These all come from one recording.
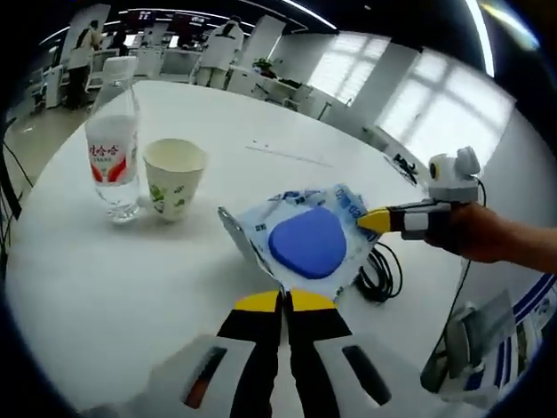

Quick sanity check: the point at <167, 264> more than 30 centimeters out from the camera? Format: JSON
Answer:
{"answer": false}
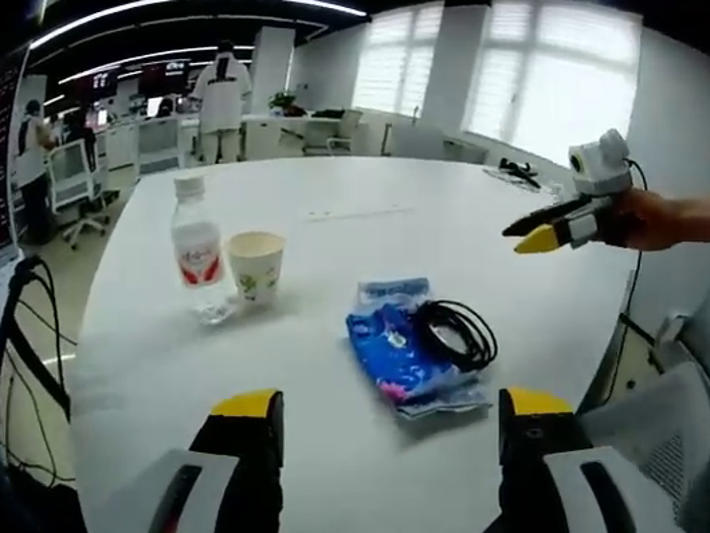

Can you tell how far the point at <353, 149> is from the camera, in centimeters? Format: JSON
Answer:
{"answer_cm": 328}
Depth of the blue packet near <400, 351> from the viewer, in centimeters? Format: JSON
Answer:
{"answer_cm": 30}
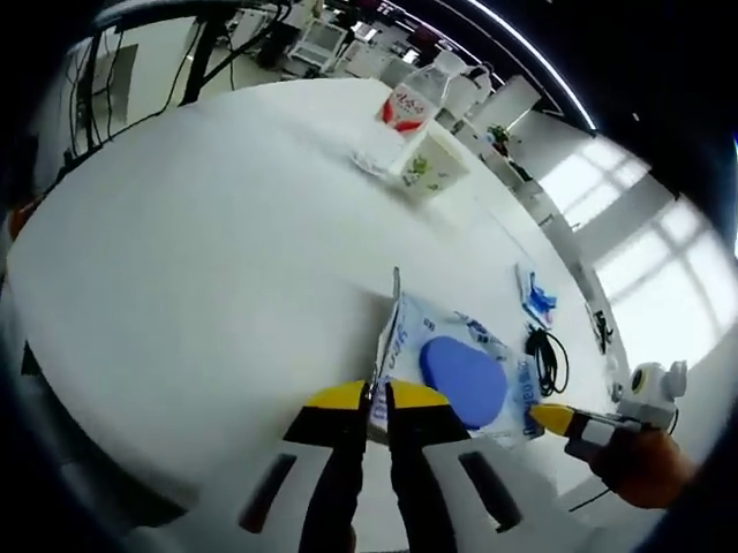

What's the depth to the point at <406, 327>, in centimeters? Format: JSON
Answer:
{"answer_cm": 18}
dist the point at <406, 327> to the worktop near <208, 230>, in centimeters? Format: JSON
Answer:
{"answer_cm": 16}
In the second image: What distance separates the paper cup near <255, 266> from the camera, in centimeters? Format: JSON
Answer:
{"answer_cm": 31}
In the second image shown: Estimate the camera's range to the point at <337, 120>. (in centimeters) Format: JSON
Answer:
{"answer_cm": 328}
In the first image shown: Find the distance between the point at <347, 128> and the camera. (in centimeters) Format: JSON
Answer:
{"answer_cm": 200}
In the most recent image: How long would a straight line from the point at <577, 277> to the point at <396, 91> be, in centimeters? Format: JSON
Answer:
{"answer_cm": 245}
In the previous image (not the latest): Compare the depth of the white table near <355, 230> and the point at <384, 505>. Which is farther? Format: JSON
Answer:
{"answer": "white table near <355, 230>"}
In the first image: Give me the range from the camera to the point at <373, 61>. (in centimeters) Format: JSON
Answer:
{"answer_cm": 234}
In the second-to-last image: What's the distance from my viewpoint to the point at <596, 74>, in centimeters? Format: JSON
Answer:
{"answer_cm": 131}
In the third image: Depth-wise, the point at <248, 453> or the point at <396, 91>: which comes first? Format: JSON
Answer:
{"answer": "point at <248, 453>"}
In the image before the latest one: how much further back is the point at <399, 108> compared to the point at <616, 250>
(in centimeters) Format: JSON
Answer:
{"answer_cm": 274}
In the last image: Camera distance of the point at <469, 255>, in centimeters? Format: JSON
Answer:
{"answer_cm": 32}
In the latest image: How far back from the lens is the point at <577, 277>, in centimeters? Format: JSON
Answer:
{"answer_cm": 176}
